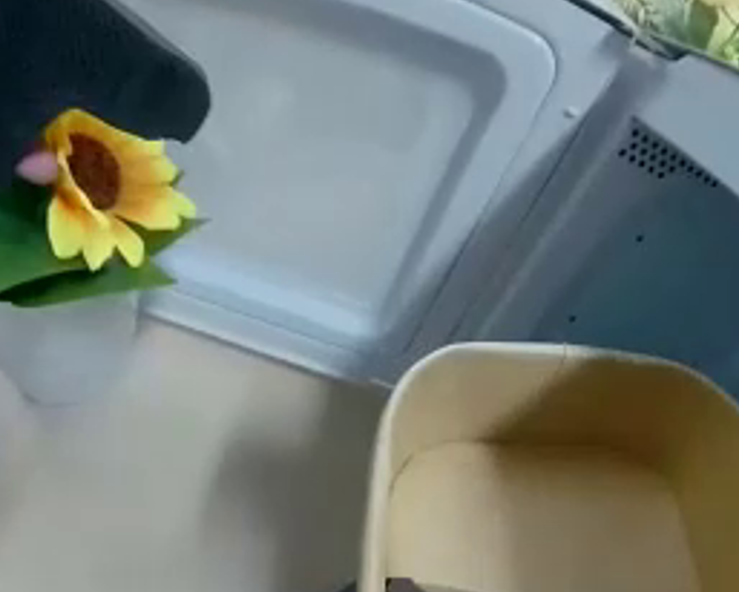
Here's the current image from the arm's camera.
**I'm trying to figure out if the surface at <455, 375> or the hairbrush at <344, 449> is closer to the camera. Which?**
Not visible

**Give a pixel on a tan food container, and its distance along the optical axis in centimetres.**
<596, 524>, 12.2 centimeters

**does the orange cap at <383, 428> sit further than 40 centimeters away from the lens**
Orange cap not visible

